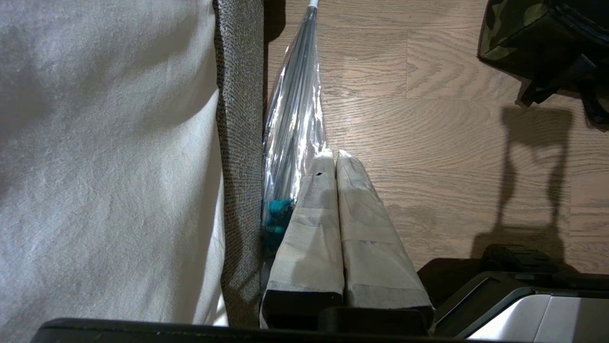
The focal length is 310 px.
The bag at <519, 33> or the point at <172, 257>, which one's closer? the point at <172, 257>
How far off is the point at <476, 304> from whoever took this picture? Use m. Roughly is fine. 0.36 m
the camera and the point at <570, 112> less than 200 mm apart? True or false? false
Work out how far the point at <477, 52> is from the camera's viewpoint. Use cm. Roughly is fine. 58 cm
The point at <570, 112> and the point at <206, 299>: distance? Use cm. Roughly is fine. 70 cm
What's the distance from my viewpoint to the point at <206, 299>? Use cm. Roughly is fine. 22 cm
